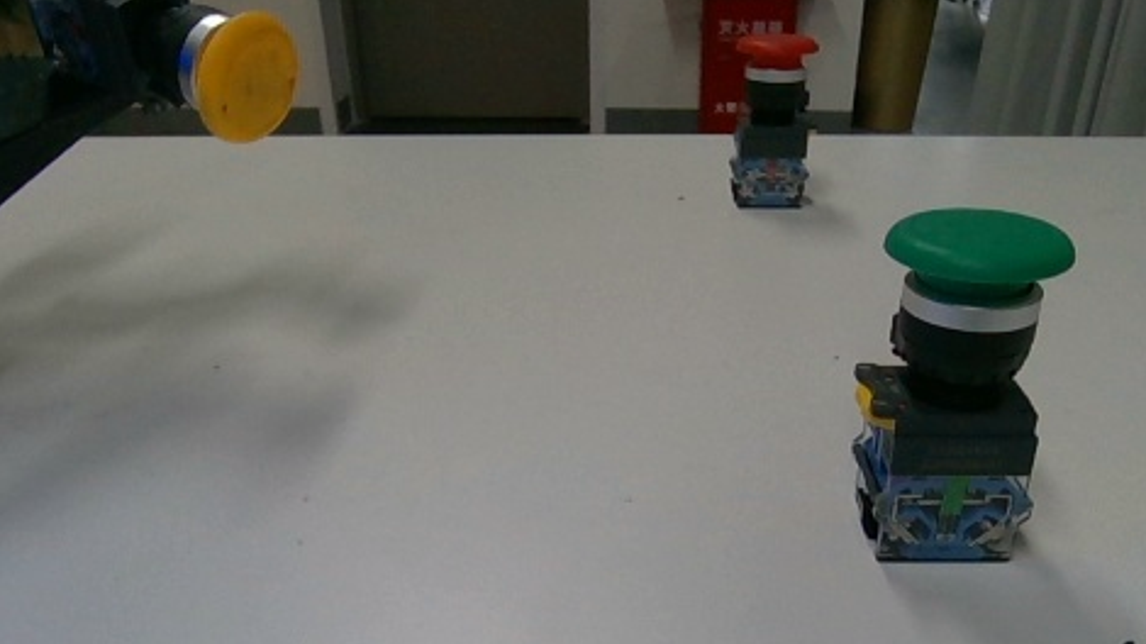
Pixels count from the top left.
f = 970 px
Before I go further, how long is the green-capped button at (969, 257)? Round it. Say it as you would aloud. -> four centimetres
Need depth of the green-capped button at (969, 257) from the camera. Round it. Say it as you would aloud. -> twenty centimetres
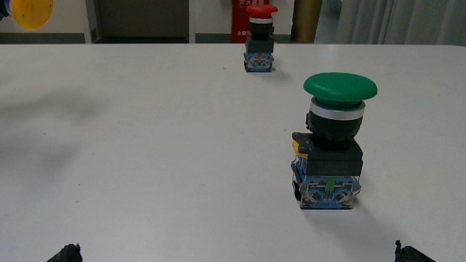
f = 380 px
Need depth of the green-capped button at (334, 89) from the camera. Round it. Say it as you would aloud. -> twenty centimetres
